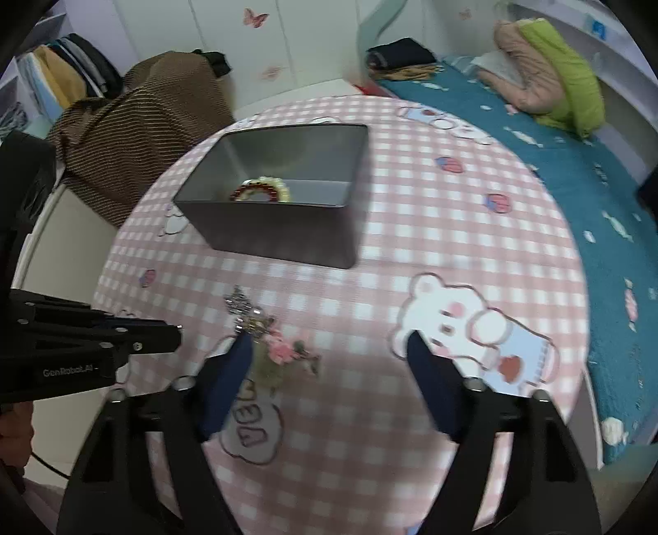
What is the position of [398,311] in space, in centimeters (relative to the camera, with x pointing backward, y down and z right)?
(-16.9, 3.0, 4.8)

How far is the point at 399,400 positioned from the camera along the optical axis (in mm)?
139

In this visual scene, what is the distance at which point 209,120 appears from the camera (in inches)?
27.44

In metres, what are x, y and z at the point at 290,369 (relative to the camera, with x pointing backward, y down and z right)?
(-0.160, 0.068, -0.026)

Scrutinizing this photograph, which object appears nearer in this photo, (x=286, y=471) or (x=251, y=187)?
(x=286, y=471)

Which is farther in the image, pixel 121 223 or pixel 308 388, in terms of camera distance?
pixel 121 223

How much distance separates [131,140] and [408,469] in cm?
84.2

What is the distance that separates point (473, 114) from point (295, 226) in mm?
1016

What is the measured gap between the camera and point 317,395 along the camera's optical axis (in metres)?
0.15

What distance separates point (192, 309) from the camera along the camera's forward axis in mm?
196

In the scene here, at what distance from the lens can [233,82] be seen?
1.00 metres

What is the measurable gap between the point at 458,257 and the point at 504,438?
0.465 feet

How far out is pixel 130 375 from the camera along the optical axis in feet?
0.56

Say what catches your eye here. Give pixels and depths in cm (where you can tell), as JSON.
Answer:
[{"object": "teal cover", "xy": [576, 173]}, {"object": "brown dotted cloth", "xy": [136, 115], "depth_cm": 42.6}]

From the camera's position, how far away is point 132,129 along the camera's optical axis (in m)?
0.45

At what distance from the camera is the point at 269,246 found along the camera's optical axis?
190 mm

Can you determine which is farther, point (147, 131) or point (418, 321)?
point (147, 131)

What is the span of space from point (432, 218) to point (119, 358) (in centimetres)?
23.6
